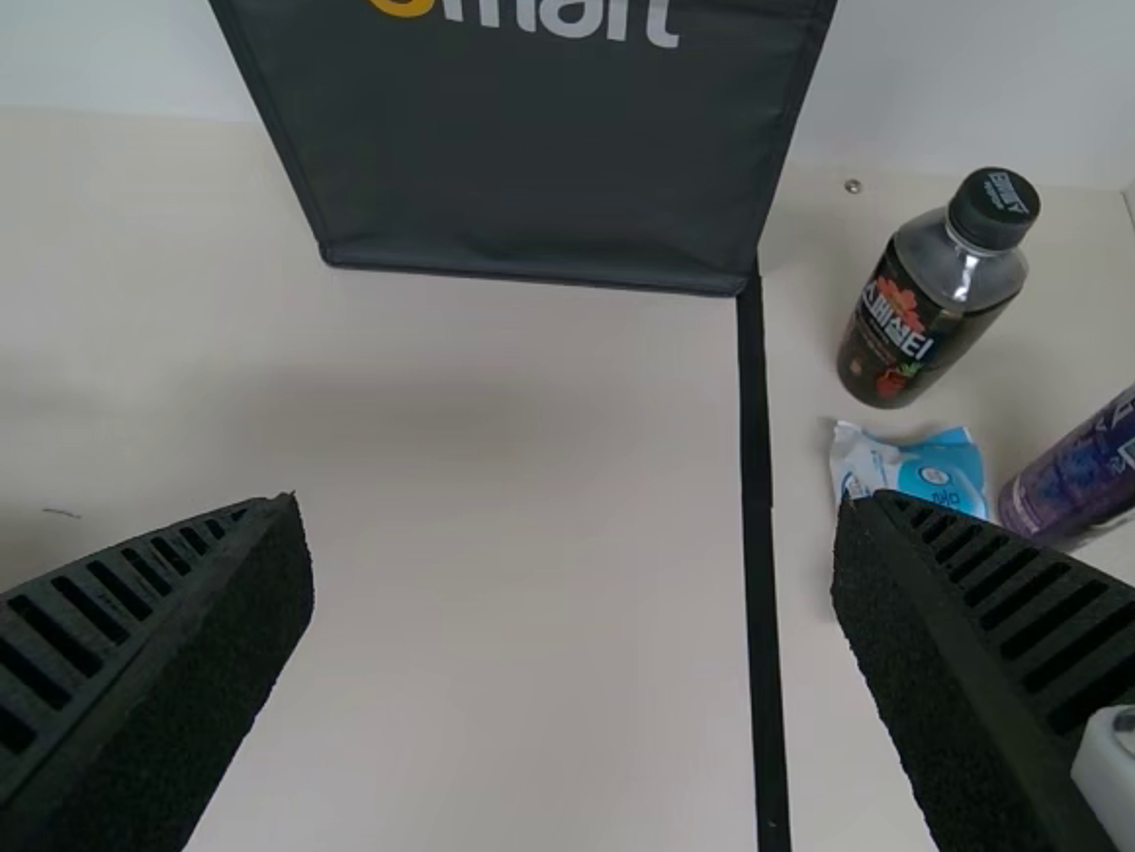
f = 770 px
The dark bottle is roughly 75mm across.
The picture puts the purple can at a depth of 388mm.
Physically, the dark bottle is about 163mm in length.
